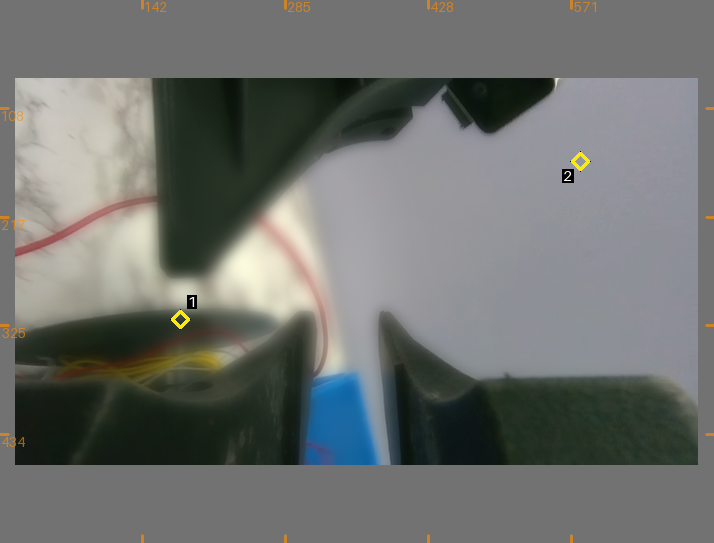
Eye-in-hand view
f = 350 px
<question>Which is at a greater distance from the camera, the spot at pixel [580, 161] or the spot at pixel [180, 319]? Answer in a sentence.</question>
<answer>Between the spot at pixel [580, 161] and the spot at pixel [180, 319], the more distant from the lens is the spot at pixel [580, 161].</answer>
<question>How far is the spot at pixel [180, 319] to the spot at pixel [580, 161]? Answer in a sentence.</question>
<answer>Going straight from the spot at pixel [180, 319] to the spot at pixel [580, 161] covers 65.0 cm.</answer>
